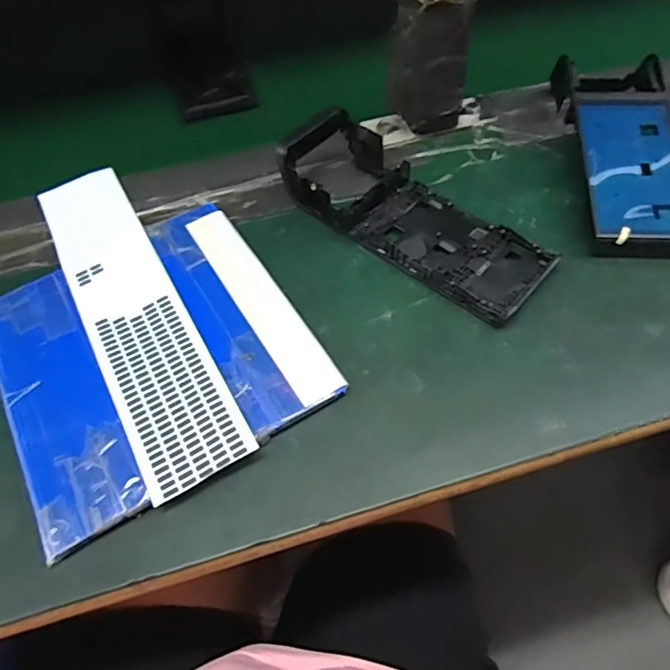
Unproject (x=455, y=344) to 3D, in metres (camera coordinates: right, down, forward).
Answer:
(0.081, 0.006, 0.362)

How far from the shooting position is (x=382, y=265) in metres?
0.402

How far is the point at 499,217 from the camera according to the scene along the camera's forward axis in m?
0.425

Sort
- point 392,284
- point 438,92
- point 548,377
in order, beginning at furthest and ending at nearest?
point 438,92 > point 392,284 > point 548,377

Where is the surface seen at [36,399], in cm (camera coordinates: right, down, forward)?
(-19.3, 4.2, 34.8)

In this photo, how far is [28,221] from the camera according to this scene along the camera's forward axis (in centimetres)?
45.0

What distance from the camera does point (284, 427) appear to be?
32.9 centimetres

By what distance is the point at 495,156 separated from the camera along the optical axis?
1.538 feet

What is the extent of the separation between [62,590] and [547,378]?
30.8cm

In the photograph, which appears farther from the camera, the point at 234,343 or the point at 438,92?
the point at 438,92

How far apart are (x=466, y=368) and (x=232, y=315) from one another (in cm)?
16.3

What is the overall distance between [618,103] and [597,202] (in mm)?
111

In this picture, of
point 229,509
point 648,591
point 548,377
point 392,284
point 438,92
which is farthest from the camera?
point 648,591

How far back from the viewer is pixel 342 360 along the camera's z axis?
355 millimetres

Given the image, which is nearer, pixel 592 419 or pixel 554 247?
pixel 592 419

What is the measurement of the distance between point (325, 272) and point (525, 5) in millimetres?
860

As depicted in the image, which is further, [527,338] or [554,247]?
[554,247]

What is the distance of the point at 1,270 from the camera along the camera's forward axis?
0.419 metres

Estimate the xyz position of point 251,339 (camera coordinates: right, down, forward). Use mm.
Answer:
(-57, 3, 365)

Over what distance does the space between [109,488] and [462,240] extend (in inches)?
11.50

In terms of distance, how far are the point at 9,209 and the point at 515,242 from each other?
41.0 centimetres

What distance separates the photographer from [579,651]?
2.907ft

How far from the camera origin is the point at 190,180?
0.457 meters
